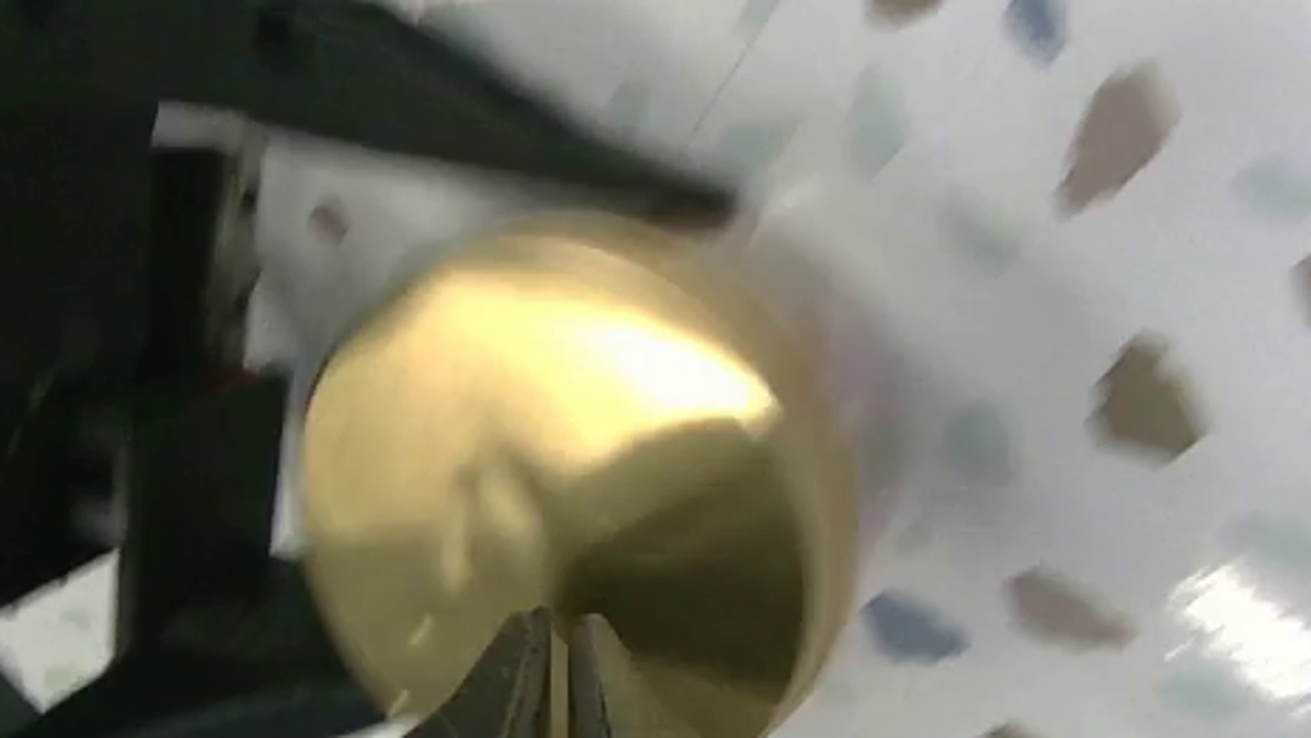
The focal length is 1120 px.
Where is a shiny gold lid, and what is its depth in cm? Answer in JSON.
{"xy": [577, 428], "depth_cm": 14.4}
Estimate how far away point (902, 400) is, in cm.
19.0
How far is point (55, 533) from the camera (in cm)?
18.5
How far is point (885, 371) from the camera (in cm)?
19.0
